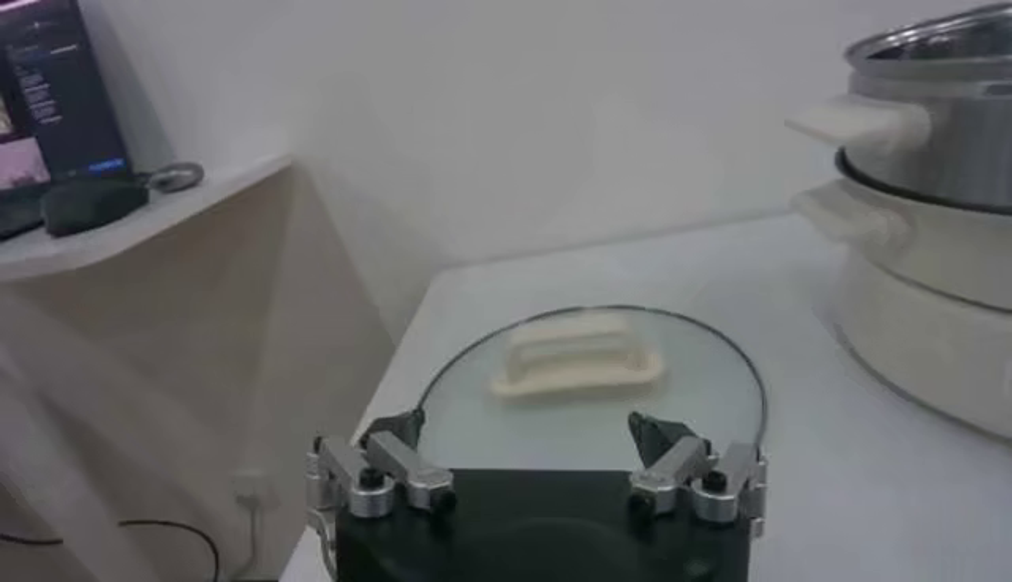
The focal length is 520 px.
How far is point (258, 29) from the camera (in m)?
0.651
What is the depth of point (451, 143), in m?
0.685
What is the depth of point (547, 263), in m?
0.690
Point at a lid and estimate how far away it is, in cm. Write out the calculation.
Location: (532, 399)
Endpoints: (429, 387), (762, 387)
Size in the image = 762 - 429 = 333 px
Actual size: about 28.7 cm
Distance from the camera = focal length * actual size / size in the image = 520 * 28.7 / 333 = 44.8 cm
